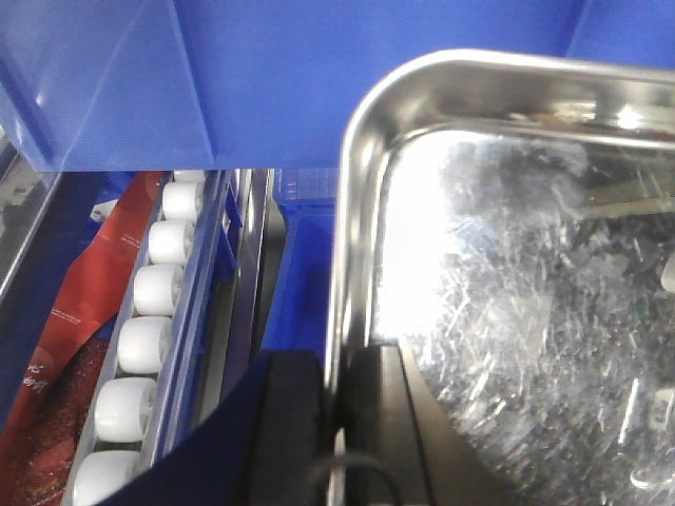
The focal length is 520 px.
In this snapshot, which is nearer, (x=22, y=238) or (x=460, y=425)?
(x=460, y=425)

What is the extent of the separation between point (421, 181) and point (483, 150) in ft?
0.07

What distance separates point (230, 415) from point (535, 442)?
0.300 ft

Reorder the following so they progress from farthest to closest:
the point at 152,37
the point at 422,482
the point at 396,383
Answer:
the point at 152,37
the point at 396,383
the point at 422,482

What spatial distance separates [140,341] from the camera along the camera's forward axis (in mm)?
306

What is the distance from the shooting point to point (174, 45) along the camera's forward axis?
0.794 ft

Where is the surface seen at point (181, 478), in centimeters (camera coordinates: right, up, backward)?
(-1.9, -3.3, -6.9)

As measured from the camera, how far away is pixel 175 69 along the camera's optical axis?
0.825ft

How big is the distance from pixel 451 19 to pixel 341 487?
207 millimetres

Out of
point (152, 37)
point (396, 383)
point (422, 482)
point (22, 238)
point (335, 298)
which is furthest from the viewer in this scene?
point (22, 238)

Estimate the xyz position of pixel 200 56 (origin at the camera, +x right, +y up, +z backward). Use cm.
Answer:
(-5.9, 8.0, -24.8)

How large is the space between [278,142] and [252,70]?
0.158 ft

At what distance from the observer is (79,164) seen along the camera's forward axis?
0.29m

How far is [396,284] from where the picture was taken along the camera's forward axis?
0.14 m

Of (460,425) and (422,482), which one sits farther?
(460,425)

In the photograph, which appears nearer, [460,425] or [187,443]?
[187,443]

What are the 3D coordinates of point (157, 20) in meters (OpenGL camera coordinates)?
(-0.073, 0.090, -0.232)

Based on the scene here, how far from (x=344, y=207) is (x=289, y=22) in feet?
0.43

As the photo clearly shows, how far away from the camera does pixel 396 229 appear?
0.472 ft

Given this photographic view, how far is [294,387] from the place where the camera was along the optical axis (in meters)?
0.10

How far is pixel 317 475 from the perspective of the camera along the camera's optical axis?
0.08 meters

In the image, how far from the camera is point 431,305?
14.3 cm

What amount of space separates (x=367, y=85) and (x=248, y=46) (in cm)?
5.9
